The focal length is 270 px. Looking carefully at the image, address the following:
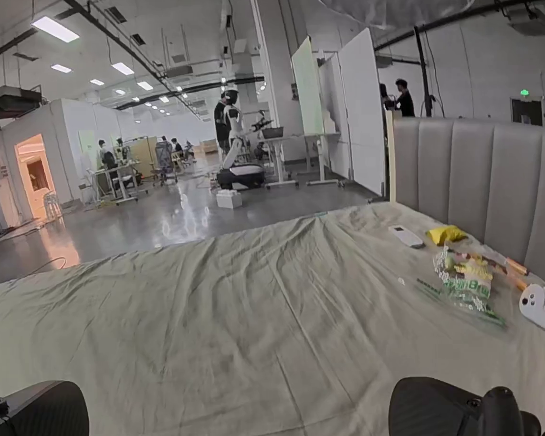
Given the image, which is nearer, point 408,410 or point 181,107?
point 408,410

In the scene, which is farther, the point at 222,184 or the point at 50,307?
the point at 222,184

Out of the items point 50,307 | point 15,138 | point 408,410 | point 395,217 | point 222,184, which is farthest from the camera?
point 15,138

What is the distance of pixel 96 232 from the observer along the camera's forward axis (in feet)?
11.08

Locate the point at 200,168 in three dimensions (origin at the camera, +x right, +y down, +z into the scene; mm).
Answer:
(-1787, -1278, 6650)

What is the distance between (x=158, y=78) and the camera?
21.828ft

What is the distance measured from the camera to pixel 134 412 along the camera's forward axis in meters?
0.29

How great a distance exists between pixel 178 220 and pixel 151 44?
622.5cm

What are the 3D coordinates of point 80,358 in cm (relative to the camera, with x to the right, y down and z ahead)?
(-38.6, 27.8, 40.2)

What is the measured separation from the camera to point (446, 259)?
526 millimetres

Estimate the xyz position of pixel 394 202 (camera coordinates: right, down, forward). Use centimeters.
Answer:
(51.7, -7.3, 108.1)

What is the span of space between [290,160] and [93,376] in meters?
5.39

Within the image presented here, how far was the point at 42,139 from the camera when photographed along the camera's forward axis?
16.919ft

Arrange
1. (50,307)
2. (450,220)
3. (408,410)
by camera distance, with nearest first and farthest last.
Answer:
(408,410), (50,307), (450,220)

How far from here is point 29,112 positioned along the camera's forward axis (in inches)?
191.82

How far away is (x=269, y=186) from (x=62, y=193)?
5.51 meters

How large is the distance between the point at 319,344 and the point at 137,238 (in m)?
2.88

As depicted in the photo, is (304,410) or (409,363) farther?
(409,363)

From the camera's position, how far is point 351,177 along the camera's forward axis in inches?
143.31

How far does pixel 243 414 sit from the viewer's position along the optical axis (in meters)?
0.30

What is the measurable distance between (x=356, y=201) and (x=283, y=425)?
282.1 cm

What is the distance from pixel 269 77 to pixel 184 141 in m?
2.91

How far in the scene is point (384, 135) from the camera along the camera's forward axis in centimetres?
249.1
